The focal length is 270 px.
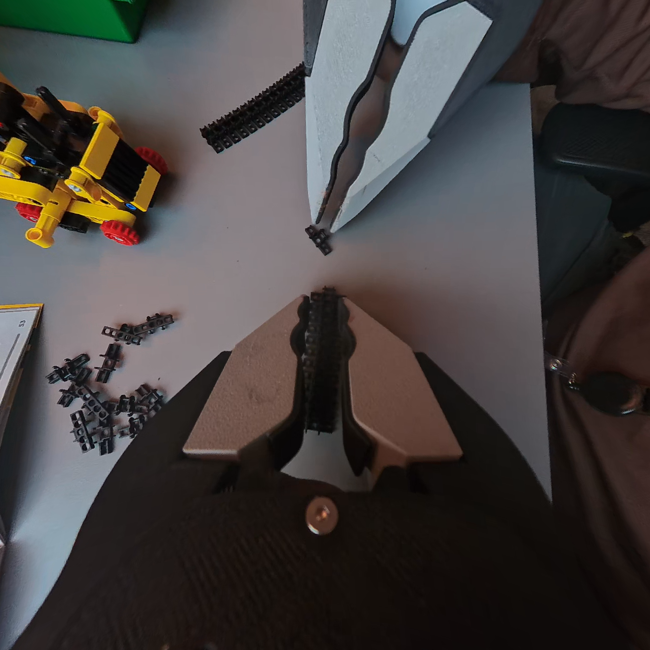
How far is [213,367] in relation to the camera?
88 millimetres

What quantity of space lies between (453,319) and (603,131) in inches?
10.37

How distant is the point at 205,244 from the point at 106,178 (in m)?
0.05

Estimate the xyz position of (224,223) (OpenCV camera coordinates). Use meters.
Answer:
(-0.062, -0.062, 0.168)

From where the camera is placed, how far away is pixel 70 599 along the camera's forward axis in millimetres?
43

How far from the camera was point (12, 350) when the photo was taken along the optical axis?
0.14 m

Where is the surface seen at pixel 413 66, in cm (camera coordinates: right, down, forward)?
(3.7, -10.8, 11.4)

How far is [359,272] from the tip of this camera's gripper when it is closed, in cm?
3.0

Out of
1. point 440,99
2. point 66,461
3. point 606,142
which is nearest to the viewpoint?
point 440,99

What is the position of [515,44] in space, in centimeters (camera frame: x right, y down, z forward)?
(7.4, -11.0, 10.7)

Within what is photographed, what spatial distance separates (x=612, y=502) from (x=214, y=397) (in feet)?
0.88

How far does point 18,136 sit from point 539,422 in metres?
0.29

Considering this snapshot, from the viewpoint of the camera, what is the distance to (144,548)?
46mm

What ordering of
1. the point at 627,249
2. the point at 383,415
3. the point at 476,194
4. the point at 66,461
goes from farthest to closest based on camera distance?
1. the point at 627,249
2. the point at 476,194
3. the point at 66,461
4. the point at 383,415

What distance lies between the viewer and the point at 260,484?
0.06 meters

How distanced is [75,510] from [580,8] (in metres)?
0.41

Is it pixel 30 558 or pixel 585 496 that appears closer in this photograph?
pixel 30 558

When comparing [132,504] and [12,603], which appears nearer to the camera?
[132,504]

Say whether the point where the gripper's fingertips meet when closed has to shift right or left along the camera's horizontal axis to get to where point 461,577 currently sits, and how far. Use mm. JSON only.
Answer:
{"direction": "right", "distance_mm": 22}

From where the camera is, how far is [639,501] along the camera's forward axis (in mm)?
173

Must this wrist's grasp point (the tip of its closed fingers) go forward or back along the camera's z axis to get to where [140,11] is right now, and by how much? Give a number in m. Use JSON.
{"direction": "forward", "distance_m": 0.041}

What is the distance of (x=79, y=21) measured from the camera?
182 millimetres

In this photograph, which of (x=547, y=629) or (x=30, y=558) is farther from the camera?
(x=30, y=558)

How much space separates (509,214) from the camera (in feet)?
0.57

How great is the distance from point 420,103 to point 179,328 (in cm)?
16.3

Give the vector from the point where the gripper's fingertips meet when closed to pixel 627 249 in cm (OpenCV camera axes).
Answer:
(34.3, -7.1, 15.7)

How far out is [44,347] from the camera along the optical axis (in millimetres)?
150
